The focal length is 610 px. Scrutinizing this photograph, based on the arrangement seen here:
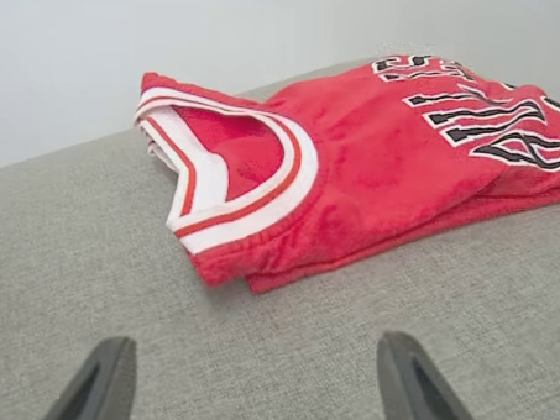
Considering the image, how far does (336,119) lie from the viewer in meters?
0.316

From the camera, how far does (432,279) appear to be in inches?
9.64

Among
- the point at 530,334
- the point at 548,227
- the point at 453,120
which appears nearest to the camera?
the point at 530,334

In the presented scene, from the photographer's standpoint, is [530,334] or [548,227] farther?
[548,227]

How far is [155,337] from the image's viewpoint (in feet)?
0.774

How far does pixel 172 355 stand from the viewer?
0.743 ft

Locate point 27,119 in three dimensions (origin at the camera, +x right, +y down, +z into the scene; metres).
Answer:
(-0.252, -0.088, 0.631)

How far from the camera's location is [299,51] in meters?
0.701

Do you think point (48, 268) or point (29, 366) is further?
point (48, 268)

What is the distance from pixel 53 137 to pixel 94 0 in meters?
0.136

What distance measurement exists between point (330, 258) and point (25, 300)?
13.8 cm

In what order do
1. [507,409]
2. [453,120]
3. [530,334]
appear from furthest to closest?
[453,120] > [530,334] > [507,409]

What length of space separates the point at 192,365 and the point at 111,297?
61mm

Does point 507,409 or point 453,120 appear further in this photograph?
point 453,120

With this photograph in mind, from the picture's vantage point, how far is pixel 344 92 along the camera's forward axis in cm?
34.1

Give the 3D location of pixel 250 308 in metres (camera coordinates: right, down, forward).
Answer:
(-0.012, 0.040, 0.243)

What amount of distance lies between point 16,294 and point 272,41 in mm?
477

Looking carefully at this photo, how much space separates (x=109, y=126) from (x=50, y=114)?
0.192 feet

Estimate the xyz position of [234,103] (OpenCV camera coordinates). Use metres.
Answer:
(-0.026, -0.057, 0.354)

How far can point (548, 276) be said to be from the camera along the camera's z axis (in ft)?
0.785

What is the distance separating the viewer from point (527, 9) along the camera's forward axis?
0.771 meters

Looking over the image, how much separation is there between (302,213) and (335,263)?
0.025 metres

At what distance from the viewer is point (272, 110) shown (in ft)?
1.120
